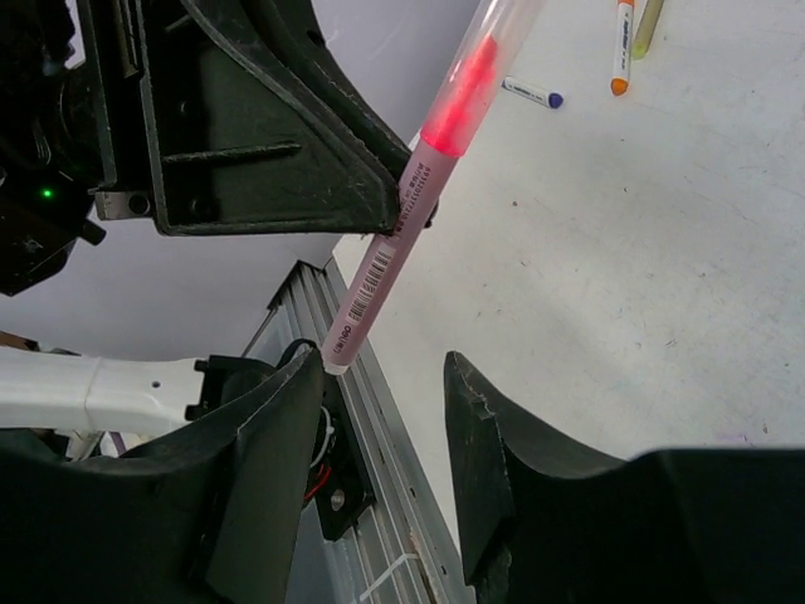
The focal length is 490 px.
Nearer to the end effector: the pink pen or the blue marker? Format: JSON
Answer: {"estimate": "pink pen"}
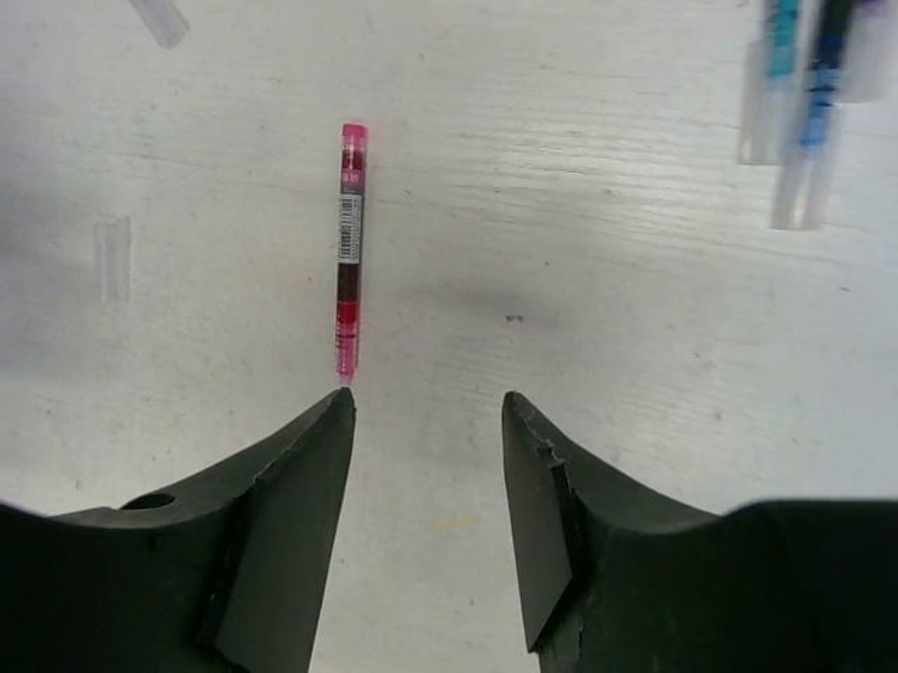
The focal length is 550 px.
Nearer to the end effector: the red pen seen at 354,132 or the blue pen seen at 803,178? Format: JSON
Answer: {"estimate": "red pen"}
